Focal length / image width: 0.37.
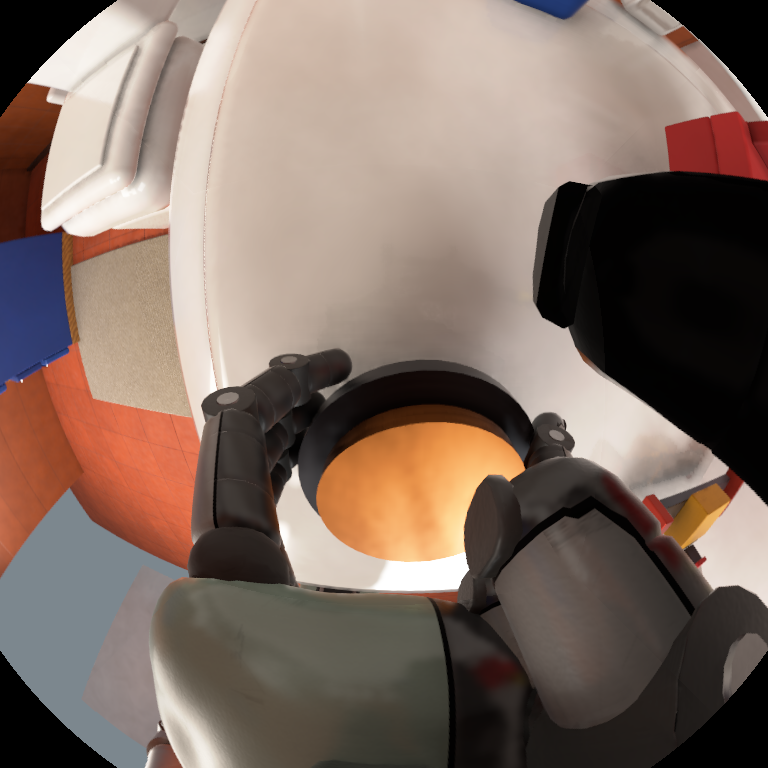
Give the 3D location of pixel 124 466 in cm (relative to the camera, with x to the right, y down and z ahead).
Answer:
(-208.6, 66.3, 151.2)

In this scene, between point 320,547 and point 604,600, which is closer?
point 604,600

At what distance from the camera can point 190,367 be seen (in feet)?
0.630

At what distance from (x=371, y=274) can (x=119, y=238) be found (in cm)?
167.3

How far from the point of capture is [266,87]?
0.089 meters

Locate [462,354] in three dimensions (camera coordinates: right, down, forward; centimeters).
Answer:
(4.6, -1.7, 16.1)

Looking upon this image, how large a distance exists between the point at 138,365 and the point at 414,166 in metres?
1.679

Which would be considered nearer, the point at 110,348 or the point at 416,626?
the point at 416,626

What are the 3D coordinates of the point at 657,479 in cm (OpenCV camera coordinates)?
(34.5, 12.1, 22.1)

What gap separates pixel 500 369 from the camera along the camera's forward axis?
0.165 metres

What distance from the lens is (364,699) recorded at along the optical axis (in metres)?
0.015

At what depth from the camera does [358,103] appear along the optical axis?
9.9cm

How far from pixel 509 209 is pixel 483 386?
0.103m

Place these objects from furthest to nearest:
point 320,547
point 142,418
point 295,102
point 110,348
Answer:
point 142,418
point 110,348
point 320,547
point 295,102

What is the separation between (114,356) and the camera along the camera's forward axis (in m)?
1.095

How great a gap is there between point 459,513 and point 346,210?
6.38 inches

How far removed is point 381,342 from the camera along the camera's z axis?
0.523 feet

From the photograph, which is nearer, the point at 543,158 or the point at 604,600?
the point at 604,600

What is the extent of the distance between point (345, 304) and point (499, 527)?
0.479 feet

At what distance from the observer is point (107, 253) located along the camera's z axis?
2.785 ft

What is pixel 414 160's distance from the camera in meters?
0.115

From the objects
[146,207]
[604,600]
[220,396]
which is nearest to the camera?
[604,600]

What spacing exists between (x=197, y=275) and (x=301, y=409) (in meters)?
0.132
